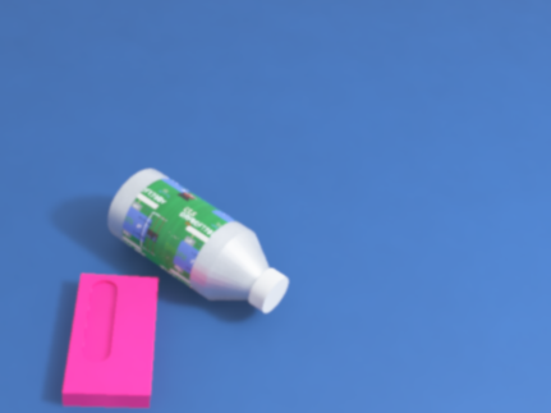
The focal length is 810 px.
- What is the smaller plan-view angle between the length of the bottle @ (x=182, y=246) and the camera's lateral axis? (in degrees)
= 37
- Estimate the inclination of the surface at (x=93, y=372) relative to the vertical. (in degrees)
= 90
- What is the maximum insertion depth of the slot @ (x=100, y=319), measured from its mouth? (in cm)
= 0.4
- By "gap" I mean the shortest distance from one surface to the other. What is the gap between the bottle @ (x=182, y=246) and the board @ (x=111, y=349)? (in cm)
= 0.9
